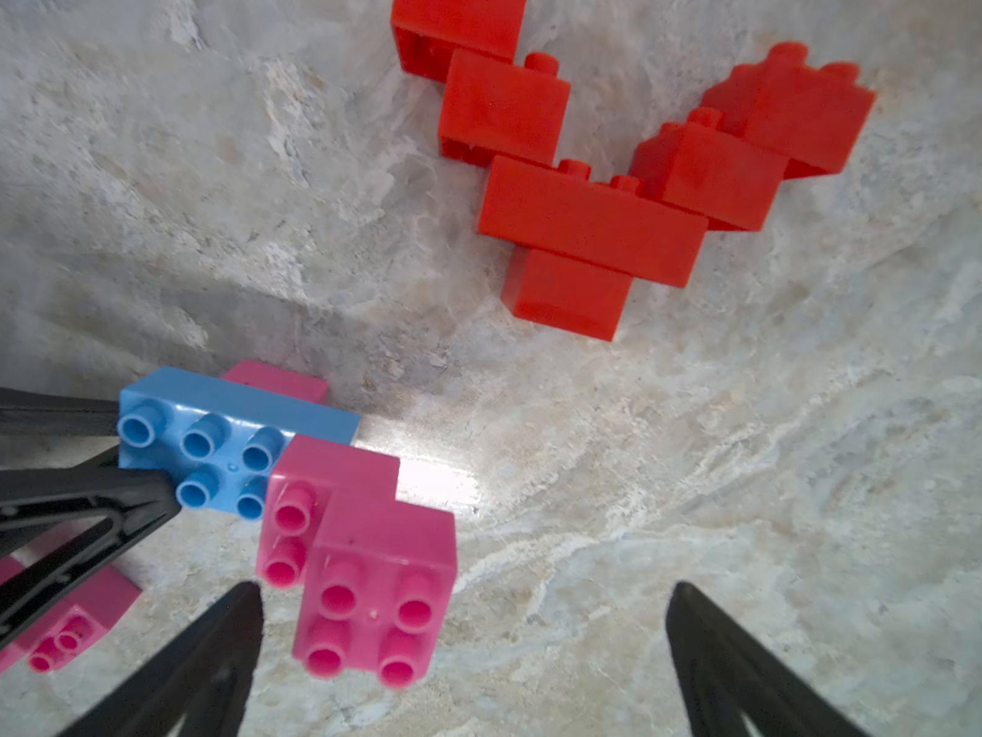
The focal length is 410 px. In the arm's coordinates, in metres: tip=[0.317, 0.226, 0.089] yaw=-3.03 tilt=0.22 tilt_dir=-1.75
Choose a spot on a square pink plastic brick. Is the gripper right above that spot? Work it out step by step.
Square pink plastic brick: pixel (381, 577)
Going straight down, the gripper lands at: (463, 451)
Offset right in the picture ≈ -0.021 m
Offset up in the picture ≈ 0.010 m, after correcting for the viewing angle (in raw pixels, the point is below the landing spot)
Picture right, in the arm's axes = (cos(yaw), sin(yaw)) = (cos(-3.03), sin(-3.03)) = (-0.994, -0.111)
Picture up, in the arm's axes = (-sin(yaw), cos(yaw)) = (0.111, -0.994)
Move = offset right * picture right + offset up * picture up = -0.021 * (-0.994, -0.111) + 0.010 * (0.111, -0.994) = (0.022, -0.008) m
New position = tip + move = (0.317, 0.226) + (0.022, -0.008) = (0.339, 0.218) m
Length of the move = sqrt(0.022^2 + (-0.008)^2) = 0.023 m
Lined up (within 0.02 m)? 0.023 >= 0.02, so no
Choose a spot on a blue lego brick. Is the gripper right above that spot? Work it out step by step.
Blue lego brick: pixel (205, 428)
Going straight down, the gripper lands at: (463, 451)
Offset right in the picture ≈ -0.073 m
Offset up in the picture ≈ 0.028 m
Picture right, in the arm's axes = (cos(yaw), sin(yaw)) = (cos(-3.03), sin(-3.03)) = (-0.994, -0.111)
Picture up, in the arm's axes = (-sin(yaw), cos(yaw)) = (0.111, -0.994)
Move = offset right * picture right + offset up * picture up = -0.073 * (-0.994, -0.111) + 0.028 * (0.111, -0.994) = (0.076, -0.020) m
New position = tip + move = (0.317, 0.226) + (0.076, -0.020) = (0.393, 0.206) m
Length of the move = sqrt(0.076^2 + (-0.020)^2) = 0.079 m
Lined up (within 0.02 m)? 0.079 >= 0.02, so no
